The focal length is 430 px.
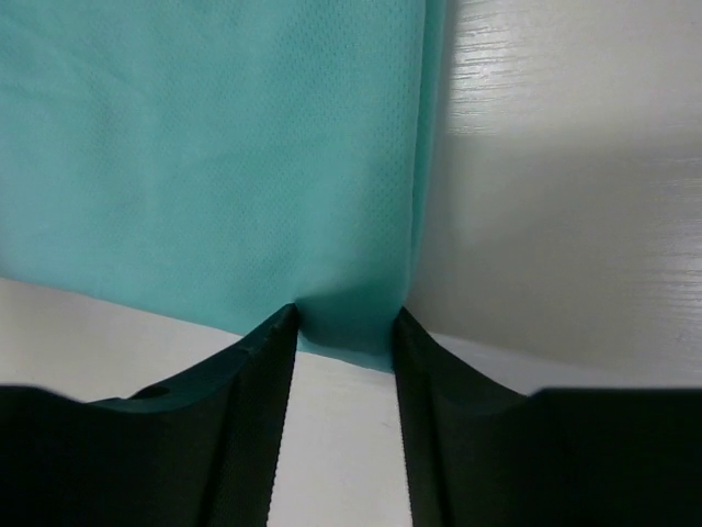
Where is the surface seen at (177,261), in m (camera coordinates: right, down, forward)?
(-0.078, 0.001, 0.181)

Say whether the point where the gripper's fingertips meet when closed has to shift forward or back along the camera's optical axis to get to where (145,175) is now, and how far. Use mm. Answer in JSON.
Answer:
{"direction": "forward", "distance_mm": 23}

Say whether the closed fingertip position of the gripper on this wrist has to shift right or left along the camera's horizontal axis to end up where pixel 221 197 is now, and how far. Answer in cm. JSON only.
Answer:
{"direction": "left", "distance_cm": 4.6}

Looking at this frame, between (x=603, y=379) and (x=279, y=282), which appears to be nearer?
(x=603, y=379)

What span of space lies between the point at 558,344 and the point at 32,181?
0.777 feet

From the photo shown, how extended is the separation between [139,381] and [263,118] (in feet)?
0.574

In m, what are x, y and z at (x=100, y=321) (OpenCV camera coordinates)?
(-0.139, 0.032, 0.227)

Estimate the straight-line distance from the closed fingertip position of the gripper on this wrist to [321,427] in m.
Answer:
0.070

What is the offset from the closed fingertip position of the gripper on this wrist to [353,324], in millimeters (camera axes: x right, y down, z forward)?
(3, 4, 4)

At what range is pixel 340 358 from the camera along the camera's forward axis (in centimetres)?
16.5

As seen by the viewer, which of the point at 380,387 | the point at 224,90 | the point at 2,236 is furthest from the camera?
the point at 2,236

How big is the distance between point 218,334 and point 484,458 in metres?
0.164

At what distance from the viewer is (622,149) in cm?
10.3

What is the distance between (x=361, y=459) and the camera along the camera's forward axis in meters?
0.189

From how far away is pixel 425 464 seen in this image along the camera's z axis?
72mm

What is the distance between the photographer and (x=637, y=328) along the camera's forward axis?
119mm

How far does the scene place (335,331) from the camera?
15.7cm

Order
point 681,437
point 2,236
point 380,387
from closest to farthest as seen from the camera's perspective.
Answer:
point 681,437 < point 380,387 < point 2,236

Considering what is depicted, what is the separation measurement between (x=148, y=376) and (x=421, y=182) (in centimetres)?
18.9

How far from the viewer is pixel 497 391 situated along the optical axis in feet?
0.256

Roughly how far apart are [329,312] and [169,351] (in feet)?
0.351

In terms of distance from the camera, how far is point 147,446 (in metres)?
0.049

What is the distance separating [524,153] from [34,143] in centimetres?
20.7

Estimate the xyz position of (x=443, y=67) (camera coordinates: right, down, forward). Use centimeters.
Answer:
(2.1, -5.0, 11.1)

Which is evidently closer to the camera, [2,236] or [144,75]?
[144,75]

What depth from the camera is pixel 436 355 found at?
99 mm
